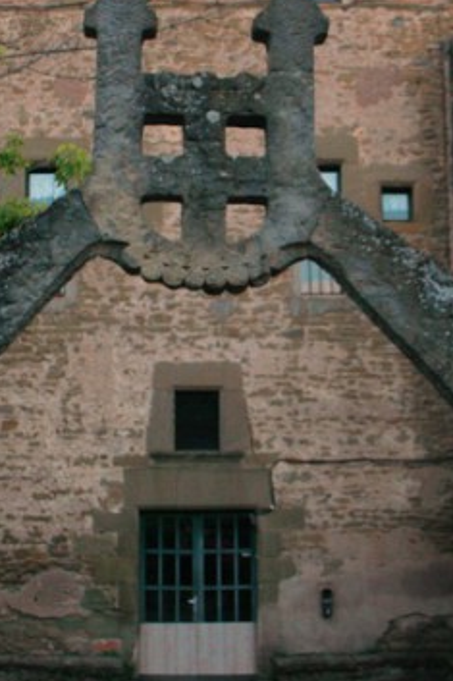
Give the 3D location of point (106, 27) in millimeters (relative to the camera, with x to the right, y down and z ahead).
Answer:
(-510, -1333, 5355)

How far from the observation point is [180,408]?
617 inches

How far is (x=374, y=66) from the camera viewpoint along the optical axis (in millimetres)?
16245

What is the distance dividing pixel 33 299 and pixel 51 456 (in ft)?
34.7

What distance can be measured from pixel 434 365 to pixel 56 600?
35.9 feet

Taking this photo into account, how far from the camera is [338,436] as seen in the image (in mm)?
15575

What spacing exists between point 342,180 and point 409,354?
11.2m

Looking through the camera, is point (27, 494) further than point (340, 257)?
Yes

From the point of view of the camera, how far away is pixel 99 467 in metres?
15.4

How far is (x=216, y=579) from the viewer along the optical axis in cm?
1559

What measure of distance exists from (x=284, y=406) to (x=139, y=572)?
2651 millimetres

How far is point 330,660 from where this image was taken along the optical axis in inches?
601

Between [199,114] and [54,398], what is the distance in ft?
34.5

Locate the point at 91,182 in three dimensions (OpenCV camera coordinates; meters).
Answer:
(-0.56, -0.65, 5.21)

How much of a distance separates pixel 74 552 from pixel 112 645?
117 centimetres

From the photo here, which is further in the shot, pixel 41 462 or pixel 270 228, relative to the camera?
pixel 41 462

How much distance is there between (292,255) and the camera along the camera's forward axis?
526cm

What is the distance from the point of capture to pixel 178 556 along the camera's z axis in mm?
15622

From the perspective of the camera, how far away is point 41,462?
15.4 meters

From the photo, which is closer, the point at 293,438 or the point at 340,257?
the point at 340,257

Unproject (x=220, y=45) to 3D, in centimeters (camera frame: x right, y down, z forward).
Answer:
(-7, -378, 1611)
